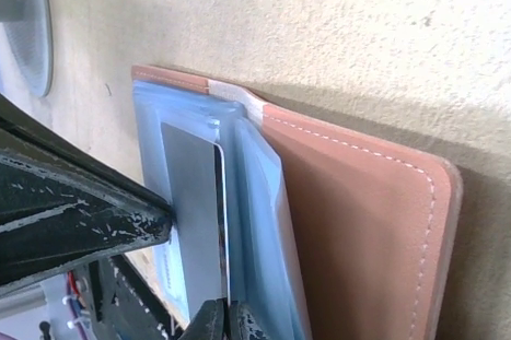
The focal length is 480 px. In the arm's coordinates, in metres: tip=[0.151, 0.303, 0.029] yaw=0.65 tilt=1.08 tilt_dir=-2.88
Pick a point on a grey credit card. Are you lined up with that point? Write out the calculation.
Grey credit card: pixel (193, 153)
Going straight down, the gripper lands at: (282, 296)
Error right in the image ≈ -0.028 m
Error up in the image ≈ 0.043 m
Image right, in the arm's axes = (cos(yaw), sin(yaw)) = (cos(0.65), sin(0.65)) = (0.796, 0.605)
Image up, in the arm's axes = (-sin(yaw), cos(yaw)) = (-0.605, 0.796)
Move = error right × image right + error up × image up = -0.028 × (0.796, 0.605) + 0.043 × (-0.605, 0.796) = (-0.048, 0.017) m
Target = tip + move = (0.151, 0.303) + (-0.048, 0.017) = (0.103, 0.320) m
Length of the move = √((-0.048)² + 0.017²) = 0.051 m
Lined up (within 0.02 m)? 0.051 ≥ 0.02, so no
